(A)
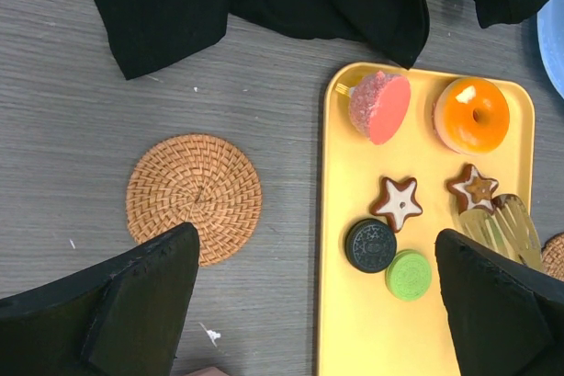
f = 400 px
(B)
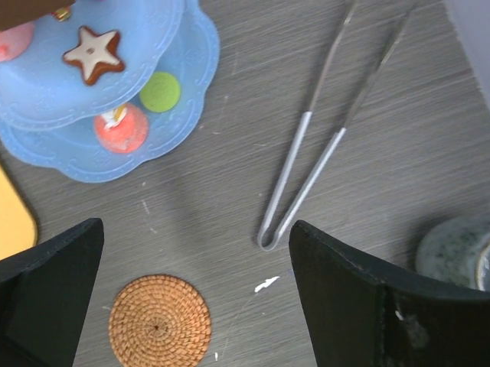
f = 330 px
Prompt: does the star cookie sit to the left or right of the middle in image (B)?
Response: left

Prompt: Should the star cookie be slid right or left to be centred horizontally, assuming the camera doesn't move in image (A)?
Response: left

